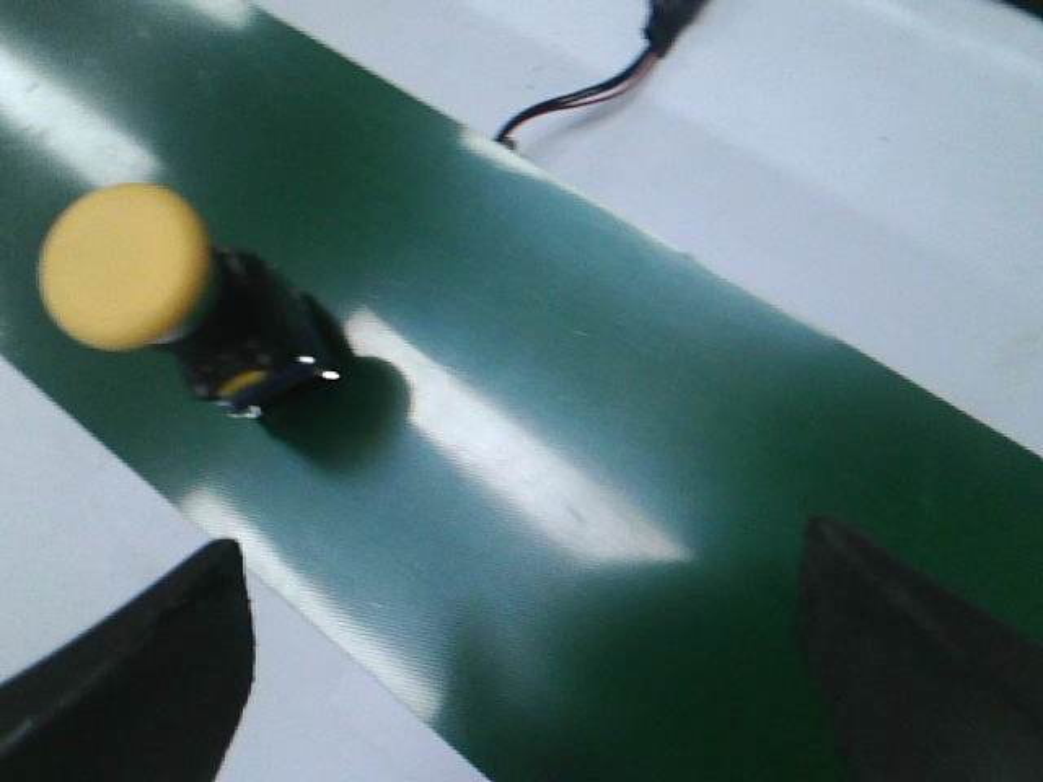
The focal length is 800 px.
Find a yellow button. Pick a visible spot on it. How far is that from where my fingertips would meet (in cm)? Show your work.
Where the fingertips would meet: at (537, 592), depth ≈ 11.7 cm
Yellow button: at (124, 259), depth ≈ 14.8 cm
Forward = object depth - fingertip depth = 14.8 - 11.7 = 3.1 cm
Right of the fingertips ≈ -7.5 cm
Down from the fingertips ≈ -5.2 cm
Distance = √(forward² + right² + down²) = √(3.1² + (-7.5)² + (-5.2)²) = 9.6 cm
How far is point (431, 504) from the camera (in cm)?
22.3
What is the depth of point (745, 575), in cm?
20.5
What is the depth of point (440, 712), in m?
0.21
